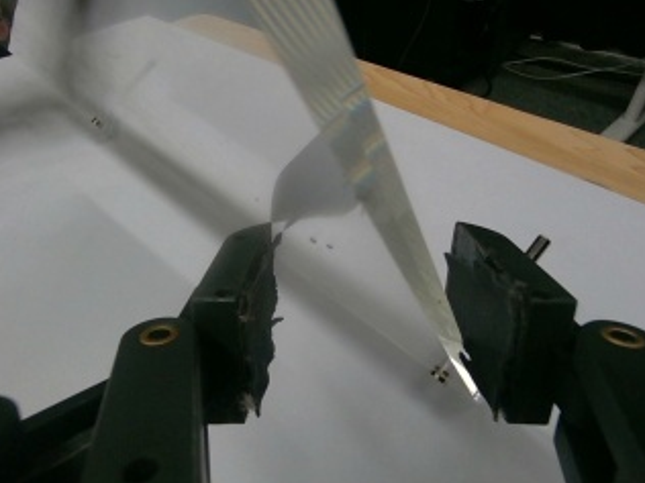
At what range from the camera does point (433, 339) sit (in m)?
0.20

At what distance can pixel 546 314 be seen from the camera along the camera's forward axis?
0.07 meters

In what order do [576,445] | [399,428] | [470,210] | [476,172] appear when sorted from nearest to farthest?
[576,445] → [399,428] → [470,210] → [476,172]

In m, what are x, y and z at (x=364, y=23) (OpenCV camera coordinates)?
(0.152, -0.796, 1.609)

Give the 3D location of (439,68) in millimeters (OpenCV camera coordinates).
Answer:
(451, -668, 1705)

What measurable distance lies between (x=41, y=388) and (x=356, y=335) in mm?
140

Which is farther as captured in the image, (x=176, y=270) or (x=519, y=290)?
(x=176, y=270)

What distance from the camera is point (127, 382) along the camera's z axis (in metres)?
0.06

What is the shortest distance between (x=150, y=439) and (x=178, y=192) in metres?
0.25

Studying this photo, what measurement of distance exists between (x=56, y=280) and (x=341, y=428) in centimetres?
17.2

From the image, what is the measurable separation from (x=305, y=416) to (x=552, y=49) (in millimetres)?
2205

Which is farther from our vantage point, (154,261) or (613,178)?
(613,178)

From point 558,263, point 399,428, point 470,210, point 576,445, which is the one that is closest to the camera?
point 576,445

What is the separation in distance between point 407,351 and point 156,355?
14.6cm

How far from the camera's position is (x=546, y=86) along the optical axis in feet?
5.59

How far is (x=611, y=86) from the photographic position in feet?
5.47

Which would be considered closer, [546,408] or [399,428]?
[546,408]

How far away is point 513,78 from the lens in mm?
1770

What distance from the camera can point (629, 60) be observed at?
1.74 metres

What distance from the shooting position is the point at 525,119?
1.189 ft

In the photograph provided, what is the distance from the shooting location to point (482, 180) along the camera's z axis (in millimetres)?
277

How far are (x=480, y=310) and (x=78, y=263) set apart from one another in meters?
0.23

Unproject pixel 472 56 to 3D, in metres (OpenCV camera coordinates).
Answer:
(0.592, -0.733, 1.747)
